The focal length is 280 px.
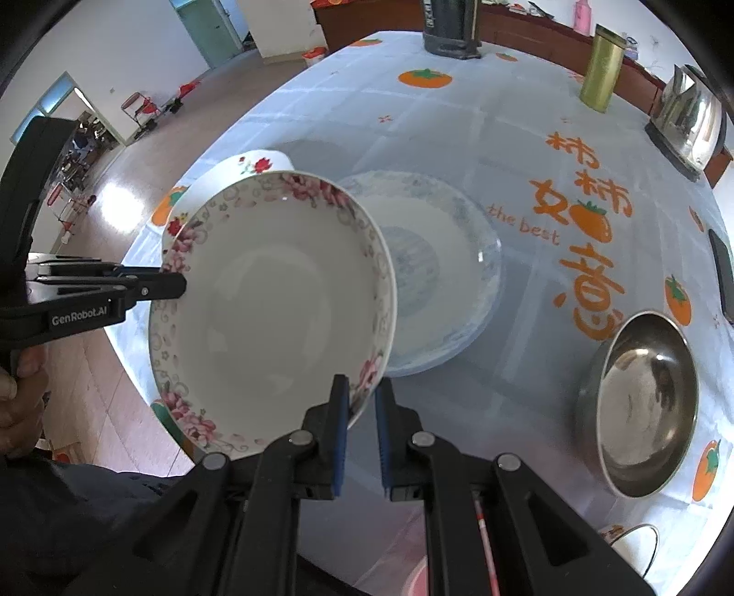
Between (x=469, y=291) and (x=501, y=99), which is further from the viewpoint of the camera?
(x=501, y=99)

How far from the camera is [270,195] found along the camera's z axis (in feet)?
0.527

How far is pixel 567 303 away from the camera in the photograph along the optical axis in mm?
183

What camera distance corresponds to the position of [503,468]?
6.1 cm

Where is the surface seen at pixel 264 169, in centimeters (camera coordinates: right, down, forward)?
(-10.7, -16.5, 27.8)

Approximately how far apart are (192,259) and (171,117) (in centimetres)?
472.6

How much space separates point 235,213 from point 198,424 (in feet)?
0.453

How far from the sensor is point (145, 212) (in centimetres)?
181.3

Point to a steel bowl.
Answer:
[642,407]

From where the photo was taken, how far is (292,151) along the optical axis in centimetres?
30.6

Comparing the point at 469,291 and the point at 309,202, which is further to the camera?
the point at 469,291

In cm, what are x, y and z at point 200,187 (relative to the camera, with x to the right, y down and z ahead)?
(-19.9, -15.9, 28.7)

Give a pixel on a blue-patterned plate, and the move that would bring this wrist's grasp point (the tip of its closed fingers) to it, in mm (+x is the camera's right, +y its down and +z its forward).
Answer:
(440, 271), offset (61, -69, 78)

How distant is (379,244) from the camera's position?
125 mm

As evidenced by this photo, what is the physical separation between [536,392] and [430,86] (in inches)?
17.02

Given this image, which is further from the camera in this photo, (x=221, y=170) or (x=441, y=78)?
(x=441, y=78)

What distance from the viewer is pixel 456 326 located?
0.602 ft

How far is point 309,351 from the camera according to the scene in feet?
0.505

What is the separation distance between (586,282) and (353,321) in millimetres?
206

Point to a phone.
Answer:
(724, 274)
